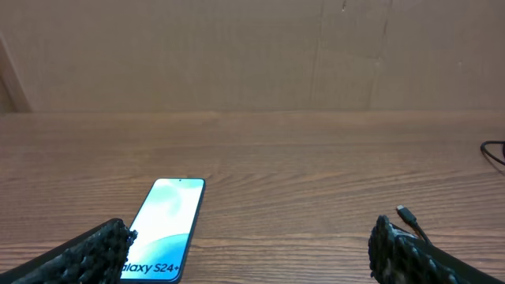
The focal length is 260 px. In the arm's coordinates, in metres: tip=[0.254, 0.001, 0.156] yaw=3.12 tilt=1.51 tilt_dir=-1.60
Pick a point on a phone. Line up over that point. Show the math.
Phone: pixel (163, 223)
Going straight down, the gripper lands: below the image
Offset right in the image ≈ -0.102 m
Offset up in the image ≈ 0.151 m
Image right, in the arm's axes = (cos(yaw), sin(yaw)) = (cos(3.12), sin(3.12)) = (-1.000, 0.022)
Image up, in the arm's axes = (-sin(yaw), cos(yaw)) = (-0.022, -1.000)
Move = offset right × image right + offset up × image up = -0.102 × (-1.000, 0.022) + 0.151 × (-0.022, -1.000) = (0.099, -0.153) m
Target = tip + move = (0.254, 0.001) + (0.099, -0.153) = (0.353, -0.152) m
Distance to move = √(0.099² + (-0.153)²) = 0.182 m
Lined up already (within 0.02 m)? 0.182 ≥ 0.02, so no
